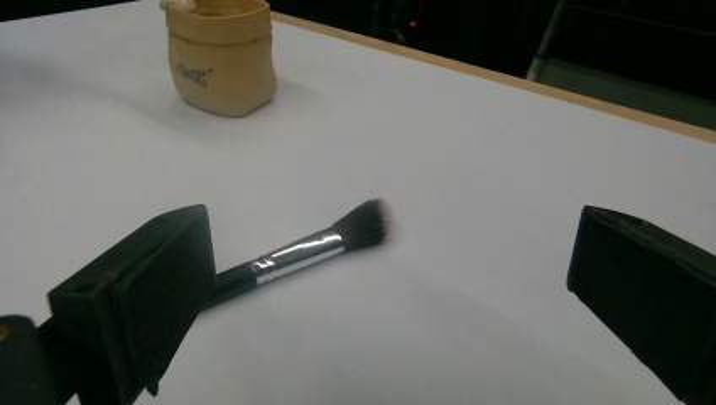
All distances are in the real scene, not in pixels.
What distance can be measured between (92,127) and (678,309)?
1.100ft

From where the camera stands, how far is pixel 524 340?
0.162 m

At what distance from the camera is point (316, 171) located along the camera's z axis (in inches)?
9.81

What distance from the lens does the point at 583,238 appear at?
0.086 metres

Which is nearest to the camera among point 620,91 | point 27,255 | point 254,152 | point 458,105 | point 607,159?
point 27,255

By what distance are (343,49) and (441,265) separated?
0.338 metres

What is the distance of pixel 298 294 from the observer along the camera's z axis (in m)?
0.173

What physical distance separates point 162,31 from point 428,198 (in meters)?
0.411

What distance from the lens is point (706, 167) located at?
0.947 ft

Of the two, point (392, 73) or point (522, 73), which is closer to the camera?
point (392, 73)

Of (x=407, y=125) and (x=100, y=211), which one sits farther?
(x=407, y=125)

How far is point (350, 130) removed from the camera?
294 mm

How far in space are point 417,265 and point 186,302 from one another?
137 millimetres

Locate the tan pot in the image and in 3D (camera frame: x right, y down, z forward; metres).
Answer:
(220, 63), at (-0.100, -0.102, 0.267)

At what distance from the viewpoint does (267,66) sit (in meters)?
0.294

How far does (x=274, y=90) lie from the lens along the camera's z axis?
315mm

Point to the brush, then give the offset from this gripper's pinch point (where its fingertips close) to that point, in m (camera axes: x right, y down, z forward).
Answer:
(316,245), offset (-0.029, 0.015, 0.071)

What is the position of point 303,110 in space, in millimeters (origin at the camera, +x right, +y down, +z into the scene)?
(-46, -79, 314)

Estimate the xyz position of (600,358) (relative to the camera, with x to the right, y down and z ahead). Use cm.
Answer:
(10.5, 6.8, 15.8)
